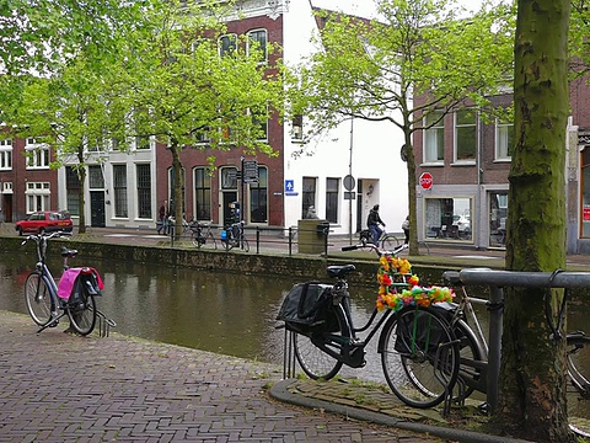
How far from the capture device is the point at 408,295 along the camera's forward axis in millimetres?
5481

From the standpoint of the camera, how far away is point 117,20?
12.7 metres

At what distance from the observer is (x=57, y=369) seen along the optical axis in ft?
23.7

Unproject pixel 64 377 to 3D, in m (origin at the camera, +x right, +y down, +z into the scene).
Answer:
(-2.21, 1.49, 6.88)

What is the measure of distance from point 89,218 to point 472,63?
34306 mm

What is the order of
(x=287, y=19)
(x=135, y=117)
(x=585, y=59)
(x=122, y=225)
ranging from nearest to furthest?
(x=585, y=59) < (x=135, y=117) < (x=287, y=19) < (x=122, y=225)

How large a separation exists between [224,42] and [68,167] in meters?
16.3

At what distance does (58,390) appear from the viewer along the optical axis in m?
6.34

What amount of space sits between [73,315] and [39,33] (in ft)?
15.4

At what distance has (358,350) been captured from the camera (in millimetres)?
6166

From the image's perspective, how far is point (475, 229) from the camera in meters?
28.0

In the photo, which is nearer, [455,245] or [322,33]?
[322,33]

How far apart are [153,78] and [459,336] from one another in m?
21.0

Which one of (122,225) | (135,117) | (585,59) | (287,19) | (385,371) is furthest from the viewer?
(122,225)

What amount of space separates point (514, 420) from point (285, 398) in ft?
6.26

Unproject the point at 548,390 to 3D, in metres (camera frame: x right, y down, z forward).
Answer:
(1.57, 1.05, 4.55)

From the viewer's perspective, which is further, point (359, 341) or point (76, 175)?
point (76, 175)

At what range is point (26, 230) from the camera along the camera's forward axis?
39.7 metres

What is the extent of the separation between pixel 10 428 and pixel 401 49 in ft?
57.0

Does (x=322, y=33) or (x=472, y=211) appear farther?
(x=472, y=211)

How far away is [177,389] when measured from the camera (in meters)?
6.37

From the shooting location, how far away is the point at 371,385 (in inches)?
250

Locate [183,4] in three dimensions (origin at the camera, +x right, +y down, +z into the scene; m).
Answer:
(-5.83, -11.37, 37.76)
